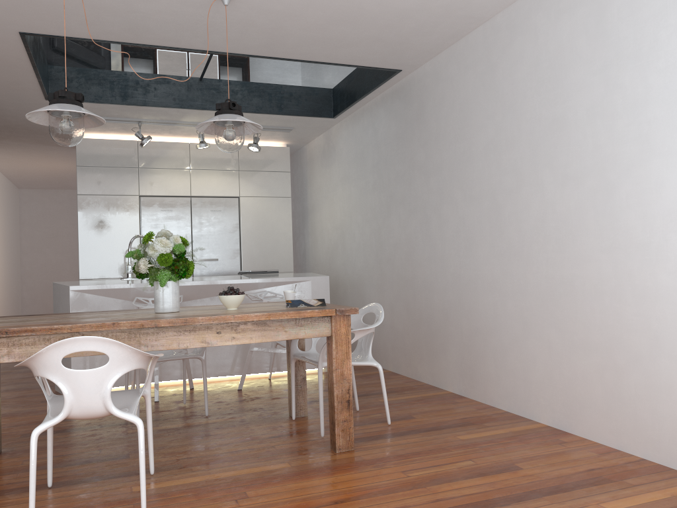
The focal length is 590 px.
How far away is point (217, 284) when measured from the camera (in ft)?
16.1

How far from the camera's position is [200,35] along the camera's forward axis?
387 centimetres

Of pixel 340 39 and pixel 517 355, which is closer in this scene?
pixel 517 355

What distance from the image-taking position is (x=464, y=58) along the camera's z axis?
4.06m

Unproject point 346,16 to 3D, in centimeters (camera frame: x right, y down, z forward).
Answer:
(5, -148, 366)

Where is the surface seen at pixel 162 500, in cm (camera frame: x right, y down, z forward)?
(-73, 102, 244)

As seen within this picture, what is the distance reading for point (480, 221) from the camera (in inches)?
154

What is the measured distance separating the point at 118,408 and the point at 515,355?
2.31 m

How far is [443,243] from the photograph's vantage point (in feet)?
14.3

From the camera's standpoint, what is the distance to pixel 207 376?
4.94m

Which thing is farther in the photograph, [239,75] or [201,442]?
[239,75]

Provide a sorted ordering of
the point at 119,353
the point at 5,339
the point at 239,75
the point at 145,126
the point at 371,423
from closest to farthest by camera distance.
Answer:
the point at 119,353 < the point at 5,339 < the point at 371,423 < the point at 239,75 < the point at 145,126

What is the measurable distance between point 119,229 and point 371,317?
9.77ft

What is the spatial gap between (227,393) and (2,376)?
8.71ft

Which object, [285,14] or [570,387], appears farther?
[285,14]

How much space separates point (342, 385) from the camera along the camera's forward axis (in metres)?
3.00

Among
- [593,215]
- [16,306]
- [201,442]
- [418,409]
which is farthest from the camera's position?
[16,306]

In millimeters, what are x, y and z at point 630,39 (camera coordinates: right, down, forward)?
(1375, -1010, 2761)

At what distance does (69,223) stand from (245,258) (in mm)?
5165

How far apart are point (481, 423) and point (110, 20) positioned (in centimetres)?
331

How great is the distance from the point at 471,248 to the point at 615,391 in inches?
55.7

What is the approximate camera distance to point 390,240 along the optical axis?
521cm

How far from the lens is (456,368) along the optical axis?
4243 millimetres
